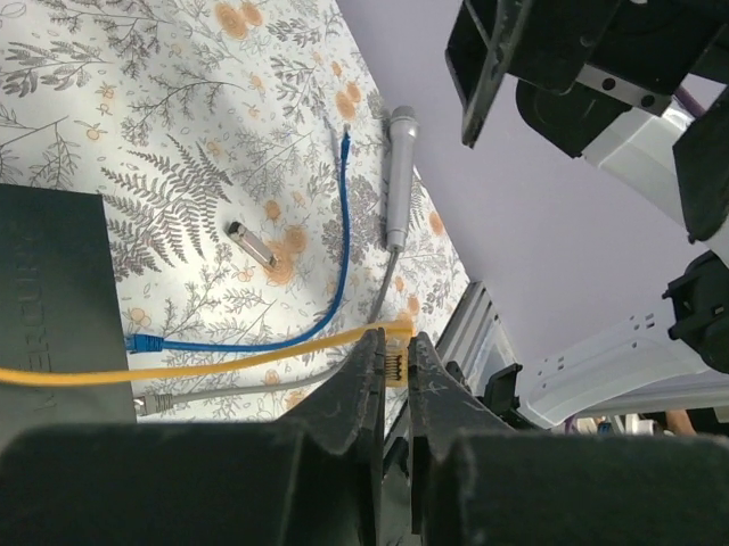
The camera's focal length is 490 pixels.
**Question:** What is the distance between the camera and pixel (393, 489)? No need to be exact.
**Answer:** 0.54 meters

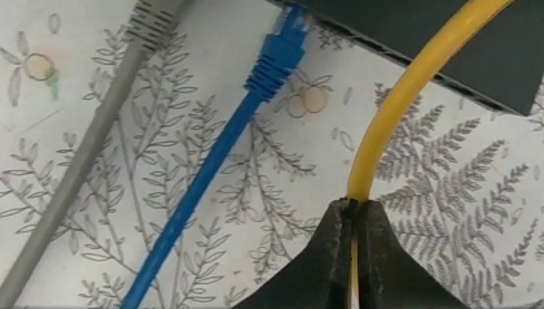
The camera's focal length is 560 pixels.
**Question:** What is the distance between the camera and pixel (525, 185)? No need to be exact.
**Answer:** 0.25 meters

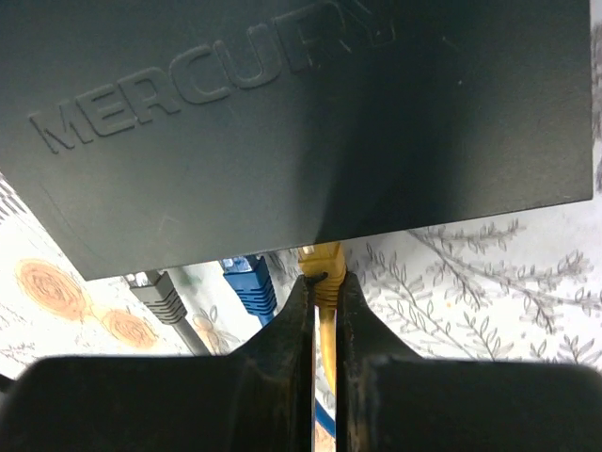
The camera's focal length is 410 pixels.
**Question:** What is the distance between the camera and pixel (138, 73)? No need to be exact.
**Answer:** 0.10 meters

